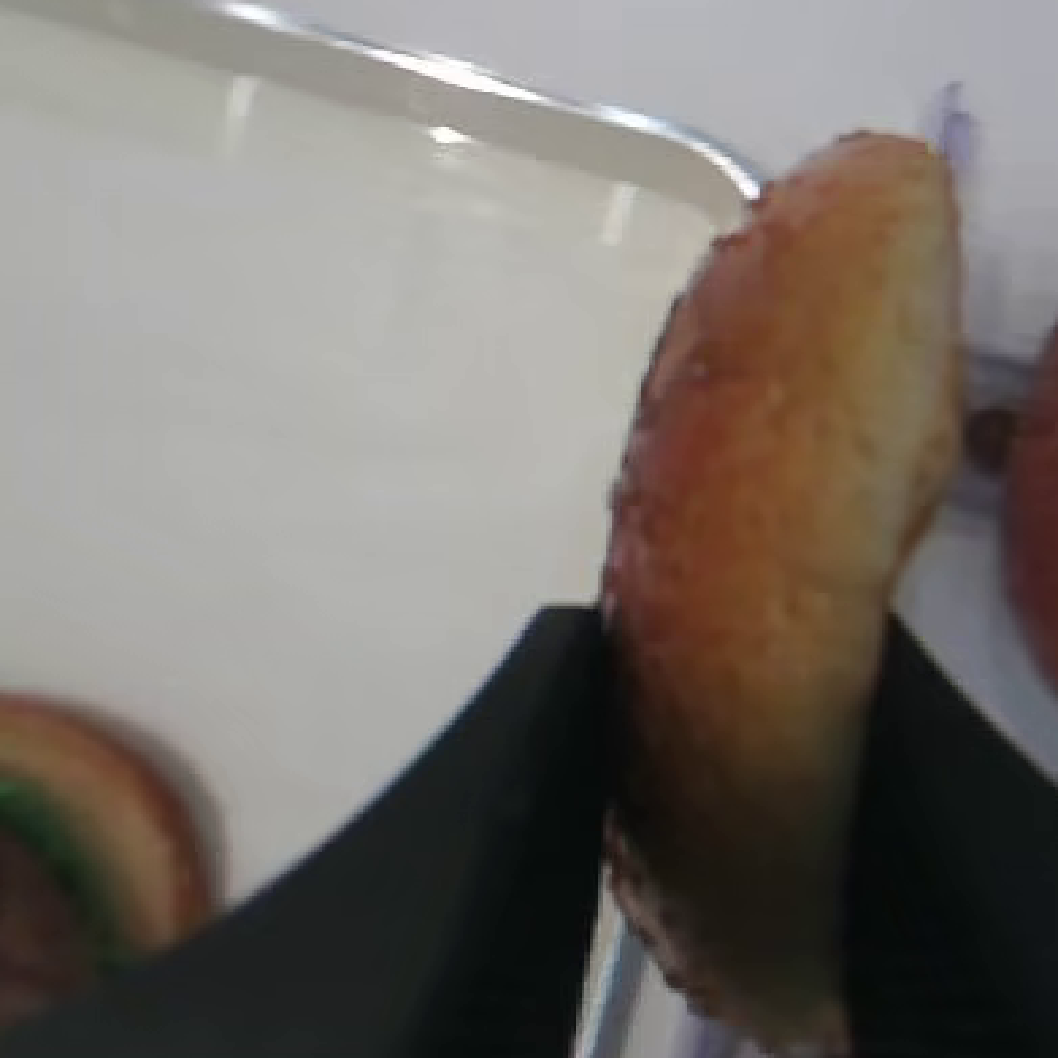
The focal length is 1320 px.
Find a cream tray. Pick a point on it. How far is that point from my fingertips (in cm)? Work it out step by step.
Where the fingertips would meet: at (711, 692), depth: about 12.2 cm
Cream tray: at (253, 355), depth: about 27.2 cm
Forward = object depth - fingertip depth = 27.2 - 12.2 = 15.0 cm
Right of the fingertips: about -9.5 cm
Down from the fingertips: about -3.9 cm
Straight-line distance = sqrt(forward^2 + right^2 + down^2) = sqrt(15.0^2 + (-9.5)^2 + (-3.9)^2) = 18.2 cm
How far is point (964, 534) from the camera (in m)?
0.275
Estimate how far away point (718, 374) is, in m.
0.104
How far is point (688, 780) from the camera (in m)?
0.102
